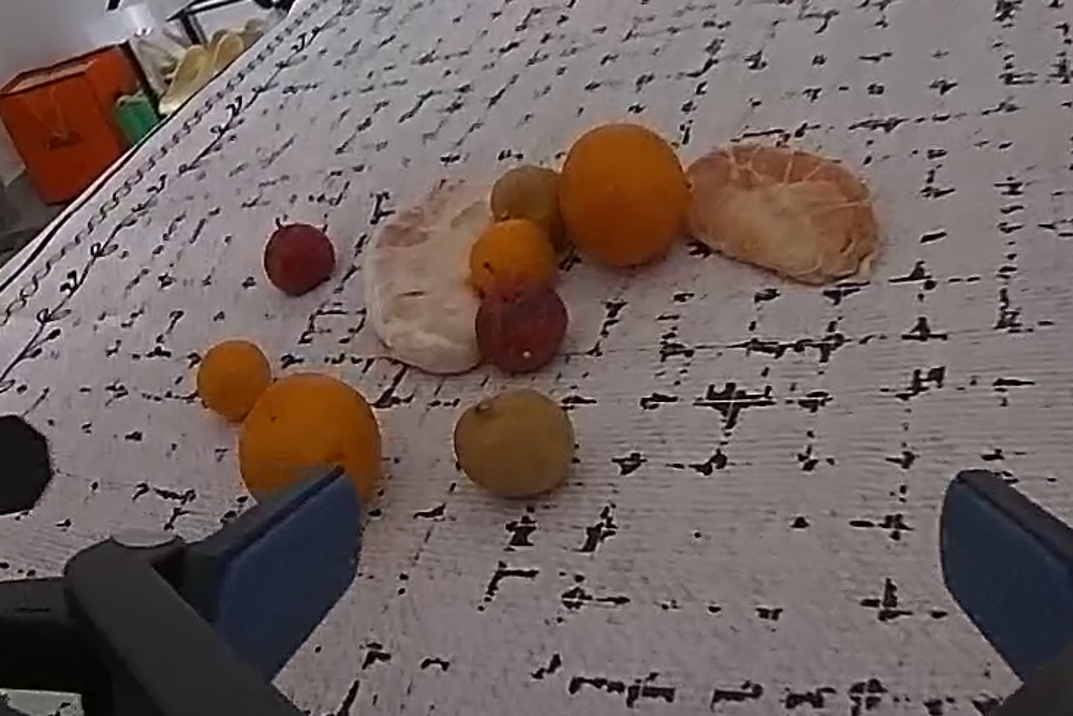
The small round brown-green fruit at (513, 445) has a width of 1.1in.
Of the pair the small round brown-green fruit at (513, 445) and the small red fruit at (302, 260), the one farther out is the small red fruit.
